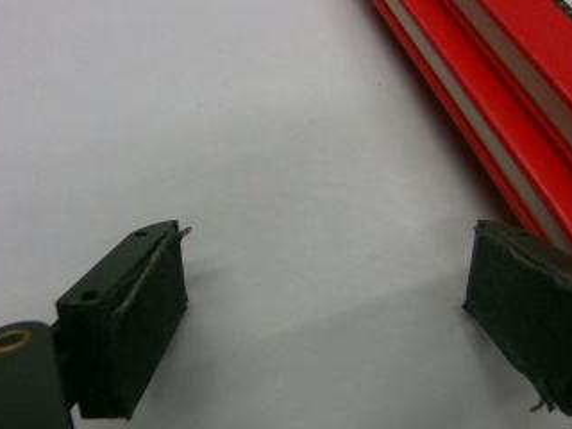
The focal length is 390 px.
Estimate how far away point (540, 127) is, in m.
0.105
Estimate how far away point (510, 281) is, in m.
0.075
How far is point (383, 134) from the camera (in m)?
0.136
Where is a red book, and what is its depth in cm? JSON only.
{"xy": [456, 68], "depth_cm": 11.8}
